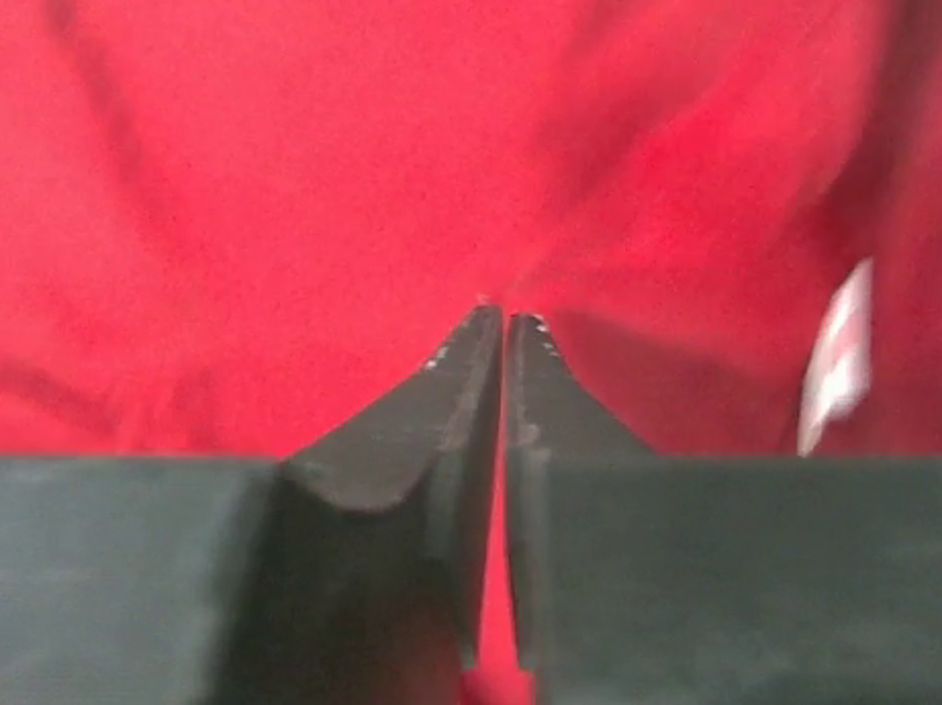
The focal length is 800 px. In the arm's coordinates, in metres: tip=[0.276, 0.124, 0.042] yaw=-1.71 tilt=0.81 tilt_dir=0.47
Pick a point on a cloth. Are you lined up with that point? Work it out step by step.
Cloth: pixel (393, 92)
Spot straight below the gripper: (578, 294)
Gap right in the image ≈ -0.049 m
Gap up in the image ≈ 0.042 m
Image right, in the arm's axes = (cos(yaw), sin(yaw)) = (cos(-1.71), sin(-1.71)) = (-0.139, -0.990)
Image up, in the arm's axes = (-sin(yaw), cos(yaw)) = (0.990, -0.139)
Move = gap right · image right + gap up · image up = -0.049 · (-0.139, -0.990) + 0.042 · (0.990, -0.139) = (0.048, 0.043) m
Goal = tip + move = (0.276, 0.124) + (0.048, 0.043) = (0.324, 0.167) m
Length of the move = √(0.048² + 0.043²) = 0.064 m
Lined up (within 0.02 m)? 0.064 ≥ 0.02, so no
